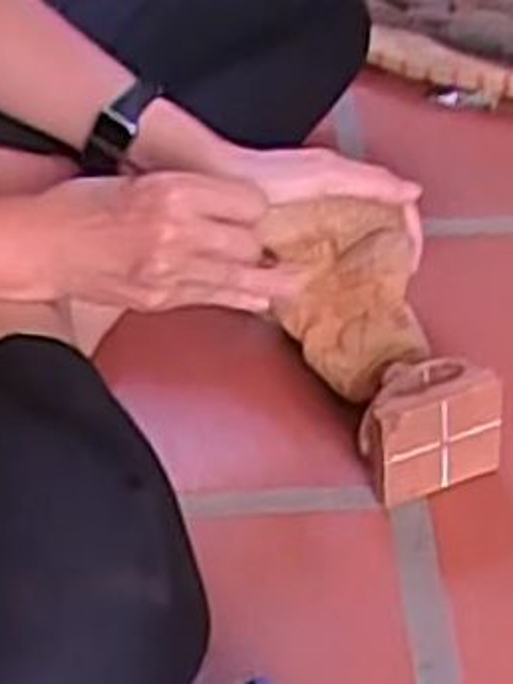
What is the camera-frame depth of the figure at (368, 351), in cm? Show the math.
Edge pixels: (299, 200), (464, 481)
True span across the line of sight: about 18.9 cm
Span in the image = sqrt((464 - 299)^2 + (481 - 200)^2) = 326 px
Focal length: about 1280 px
Depth = focal length * true span / span in the image = 1280 * 18.9 / 326 = 74.2 cm
